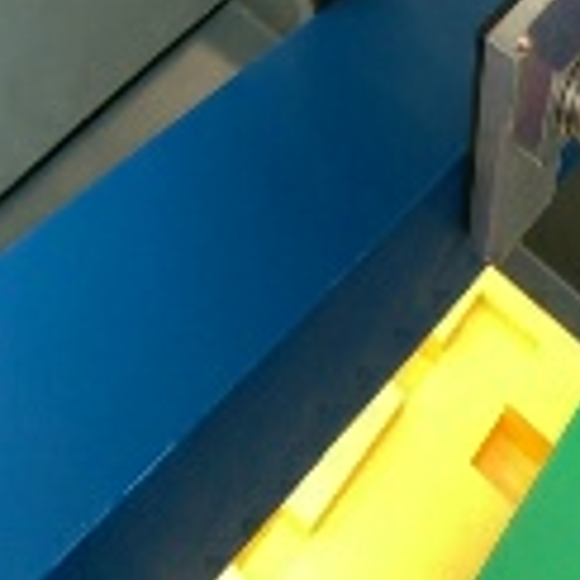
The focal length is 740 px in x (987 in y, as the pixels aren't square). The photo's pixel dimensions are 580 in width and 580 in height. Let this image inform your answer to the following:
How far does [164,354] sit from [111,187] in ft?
0.091

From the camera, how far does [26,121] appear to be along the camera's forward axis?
0.526m

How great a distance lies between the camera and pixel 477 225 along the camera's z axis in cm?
13.2

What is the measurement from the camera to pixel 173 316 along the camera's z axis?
11.1 cm

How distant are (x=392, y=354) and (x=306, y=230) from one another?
0.034m

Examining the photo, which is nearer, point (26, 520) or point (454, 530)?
point (26, 520)

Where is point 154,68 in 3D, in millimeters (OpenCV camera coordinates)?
(-99, -123, 567)

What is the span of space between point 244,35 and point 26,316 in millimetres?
487

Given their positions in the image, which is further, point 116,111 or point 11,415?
point 116,111

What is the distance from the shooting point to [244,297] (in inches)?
4.41

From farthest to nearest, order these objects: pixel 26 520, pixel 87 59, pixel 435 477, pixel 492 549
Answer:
pixel 87 59
pixel 435 477
pixel 492 549
pixel 26 520

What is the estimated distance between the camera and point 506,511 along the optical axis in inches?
13.43

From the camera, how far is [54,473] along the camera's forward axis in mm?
99

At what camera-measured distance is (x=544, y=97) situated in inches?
4.34

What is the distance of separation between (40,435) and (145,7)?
0.495m

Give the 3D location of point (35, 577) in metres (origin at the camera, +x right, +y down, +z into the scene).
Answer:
(-0.030, 0.026, 0.093)

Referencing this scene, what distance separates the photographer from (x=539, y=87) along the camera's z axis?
10.9 centimetres

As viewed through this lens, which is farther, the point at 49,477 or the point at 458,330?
the point at 458,330

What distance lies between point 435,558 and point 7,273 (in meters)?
0.264

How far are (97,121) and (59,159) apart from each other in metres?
0.034

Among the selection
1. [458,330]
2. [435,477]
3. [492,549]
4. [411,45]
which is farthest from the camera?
[458,330]

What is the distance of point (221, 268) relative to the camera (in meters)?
0.115

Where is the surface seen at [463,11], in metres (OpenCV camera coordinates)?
(0.035, -0.042, 0.145)
